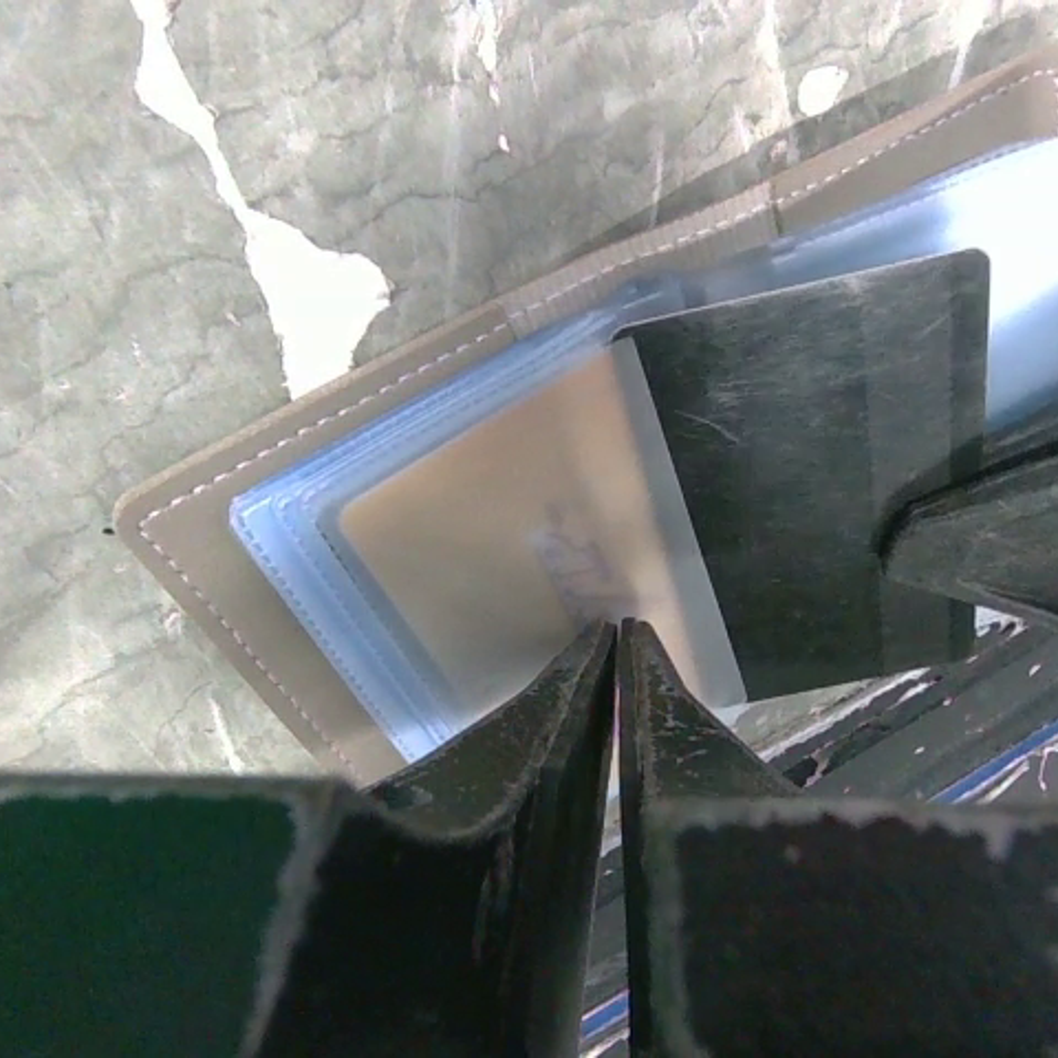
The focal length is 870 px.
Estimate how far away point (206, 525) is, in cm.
11.7
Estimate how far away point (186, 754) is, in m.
0.135
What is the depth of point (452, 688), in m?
0.141
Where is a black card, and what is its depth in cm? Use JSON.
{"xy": [816, 406], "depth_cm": 13.3}
